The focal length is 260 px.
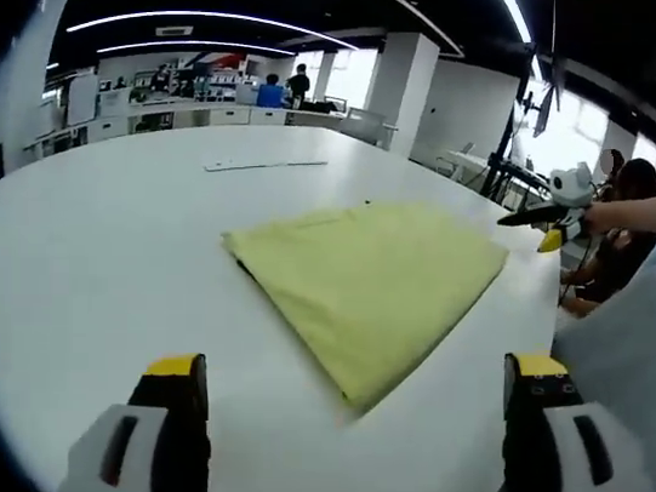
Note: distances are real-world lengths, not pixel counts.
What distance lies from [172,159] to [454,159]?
2233 mm

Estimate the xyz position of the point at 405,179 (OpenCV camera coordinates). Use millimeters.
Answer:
(194, -169, 613)

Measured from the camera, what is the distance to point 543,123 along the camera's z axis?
989mm

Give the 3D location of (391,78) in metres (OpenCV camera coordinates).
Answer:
(1.013, -2.911, 3.632)

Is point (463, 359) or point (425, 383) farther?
point (463, 359)

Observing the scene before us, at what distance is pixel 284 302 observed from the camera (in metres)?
0.197

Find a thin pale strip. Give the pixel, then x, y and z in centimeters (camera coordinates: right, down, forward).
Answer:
(266,165), at (-12.8, -16.3, 49.4)

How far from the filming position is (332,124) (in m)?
2.818

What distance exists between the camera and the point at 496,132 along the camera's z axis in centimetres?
355.2

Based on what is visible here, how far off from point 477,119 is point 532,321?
4976mm

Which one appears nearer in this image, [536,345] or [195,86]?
[536,345]

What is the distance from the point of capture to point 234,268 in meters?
0.225

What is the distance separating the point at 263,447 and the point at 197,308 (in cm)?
11.5

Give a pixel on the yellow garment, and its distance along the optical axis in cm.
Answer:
(372, 293), 22.4 cm

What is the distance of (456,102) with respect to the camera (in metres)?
3.934

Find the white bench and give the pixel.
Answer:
(86, 268)

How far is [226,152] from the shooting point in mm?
549

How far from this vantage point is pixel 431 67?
11.532 feet

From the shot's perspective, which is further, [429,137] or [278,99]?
[429,137]

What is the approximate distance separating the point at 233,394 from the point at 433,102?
18.202ft
